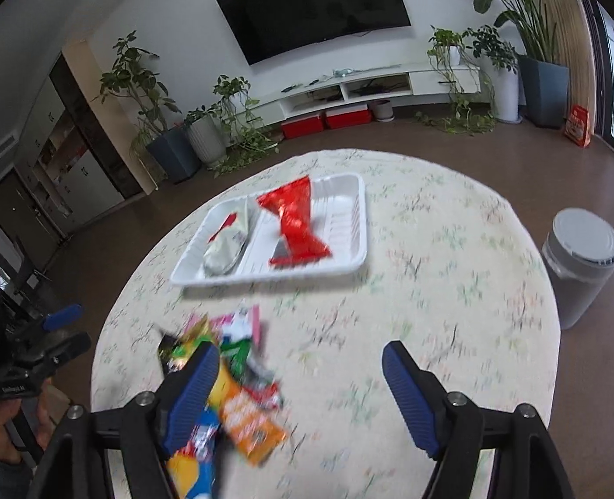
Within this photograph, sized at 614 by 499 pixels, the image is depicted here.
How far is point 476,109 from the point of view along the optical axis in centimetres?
161.9

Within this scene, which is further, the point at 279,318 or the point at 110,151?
the point at 110,151

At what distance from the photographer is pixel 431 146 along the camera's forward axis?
57.31 inches

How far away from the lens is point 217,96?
2.18m

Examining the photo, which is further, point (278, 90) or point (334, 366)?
point (278, 90)

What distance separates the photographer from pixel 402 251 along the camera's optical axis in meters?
0.28

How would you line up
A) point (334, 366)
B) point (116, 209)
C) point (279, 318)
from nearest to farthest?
1. point (334, 366)
2. point (279, 318)
3. point (116, 209)

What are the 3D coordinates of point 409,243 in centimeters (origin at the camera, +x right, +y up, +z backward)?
(11.6, 0.9, -29.0)

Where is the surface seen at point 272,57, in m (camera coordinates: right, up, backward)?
(-0.283, 1.685, -1.888)

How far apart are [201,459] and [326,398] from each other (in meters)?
0.12

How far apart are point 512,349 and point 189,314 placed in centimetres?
36.4

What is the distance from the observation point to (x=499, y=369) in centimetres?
15.9

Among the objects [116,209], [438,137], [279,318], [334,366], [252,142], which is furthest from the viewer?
[116,209]

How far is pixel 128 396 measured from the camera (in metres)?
0.25

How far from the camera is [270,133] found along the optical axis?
215.3 centimetres

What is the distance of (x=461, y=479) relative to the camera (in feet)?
0.12

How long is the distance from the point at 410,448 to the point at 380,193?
322 mm

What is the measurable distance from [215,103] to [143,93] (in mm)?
842

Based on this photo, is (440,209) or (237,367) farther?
(440,209)

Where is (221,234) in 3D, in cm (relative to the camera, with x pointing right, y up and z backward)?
(-11.6, 2.1, -35.3)

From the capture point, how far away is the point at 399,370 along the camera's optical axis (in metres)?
0.09

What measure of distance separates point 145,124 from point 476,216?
290.4 centimetres

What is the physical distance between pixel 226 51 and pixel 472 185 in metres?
2.48
